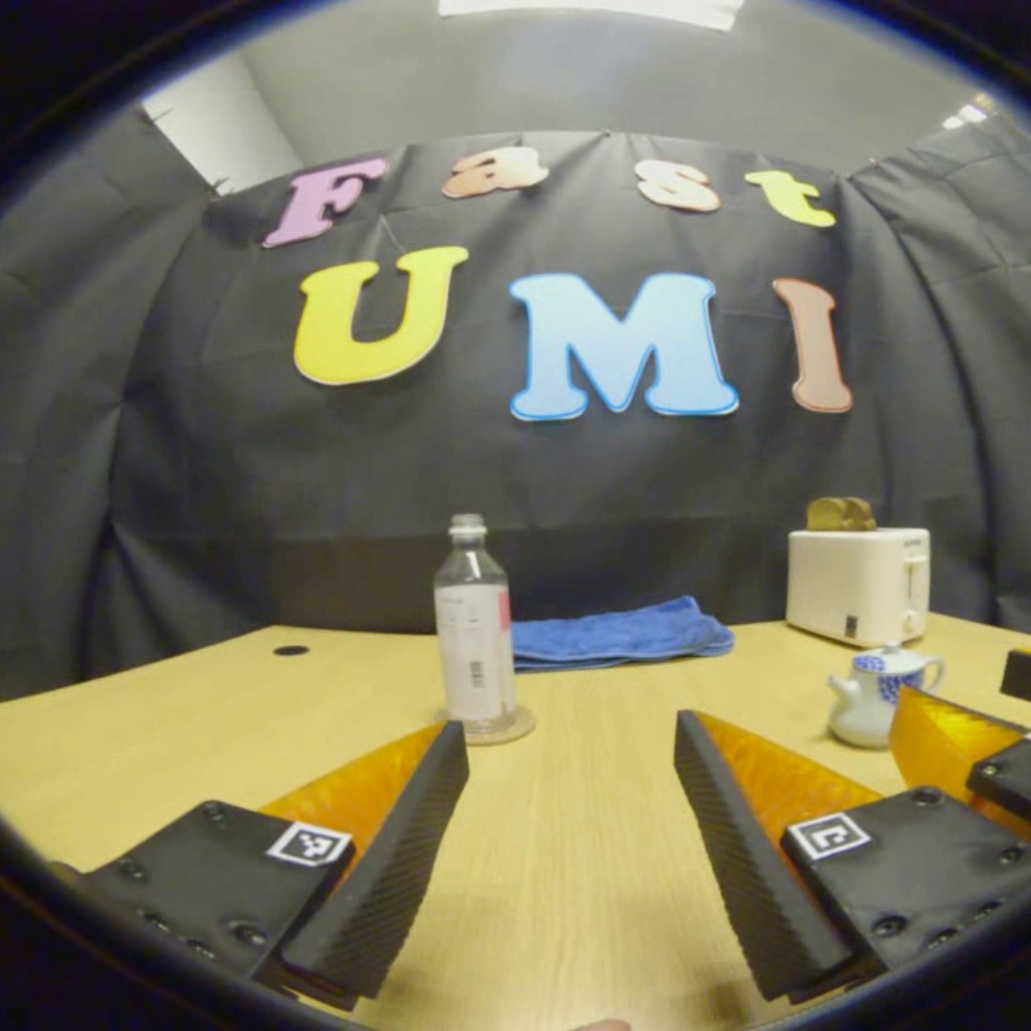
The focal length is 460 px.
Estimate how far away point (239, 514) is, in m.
0.726
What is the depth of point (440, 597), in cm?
36.6
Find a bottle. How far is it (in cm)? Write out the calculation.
Pixel: (474, 630)
Opposite edges: (437, 626), (509, 621)
Apparent size = √((509 − 437)² + (626 − 621)²) = 72 px
True size ≈ 6.0 cm
Distance = focal length × true size ÷ apparent size = 460 × 6.0 ÷ 72 = 38.3 cm
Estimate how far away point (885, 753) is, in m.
0.232
